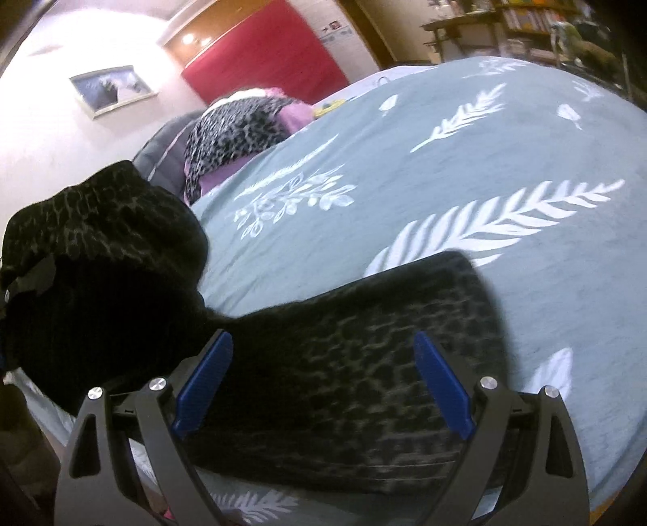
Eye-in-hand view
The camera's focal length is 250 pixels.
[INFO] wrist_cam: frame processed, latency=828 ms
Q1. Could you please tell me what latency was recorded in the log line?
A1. The recorded latency was 828 ms.

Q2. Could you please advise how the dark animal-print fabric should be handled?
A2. Please grasp a fold of the soft fabric gently and lift it slowly so that it doesn't snag or drag the bedding.

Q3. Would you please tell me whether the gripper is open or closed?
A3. The gripper is open, with a wide gap between its two blue-padded jaws.

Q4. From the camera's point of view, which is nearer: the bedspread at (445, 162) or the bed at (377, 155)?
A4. The bedspread.

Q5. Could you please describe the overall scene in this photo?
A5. The photo shows a bedroom with a large bed covered in a grey-blue spread with a white leaf pattern. A dark, animal-print piece of fabric lies across it in front of the gripper, with more patterned fabric further back. In the background there are a framed picture on a pale wall, a red panel and shelves of books.

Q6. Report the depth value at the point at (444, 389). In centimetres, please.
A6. Approximately 7.5 cm.

